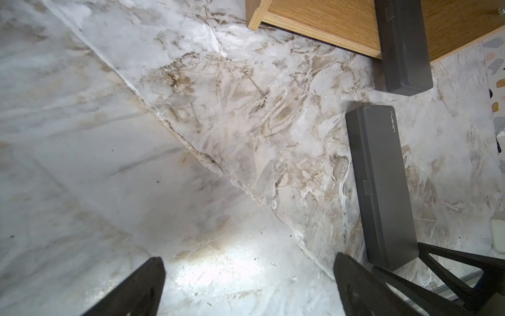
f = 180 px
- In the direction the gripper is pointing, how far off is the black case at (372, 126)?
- 15.8 centimeters
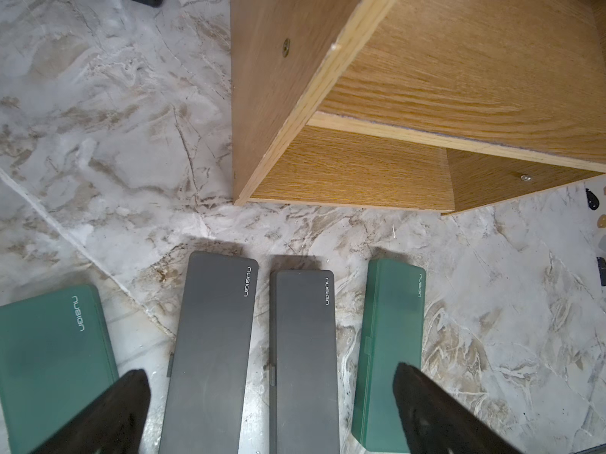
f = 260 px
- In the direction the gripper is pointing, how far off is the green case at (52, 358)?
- 7.4 centimeters
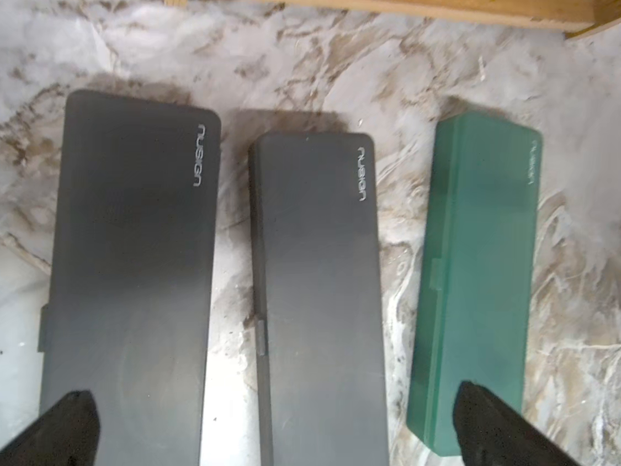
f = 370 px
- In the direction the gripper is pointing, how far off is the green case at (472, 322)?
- 10.8 centimeters
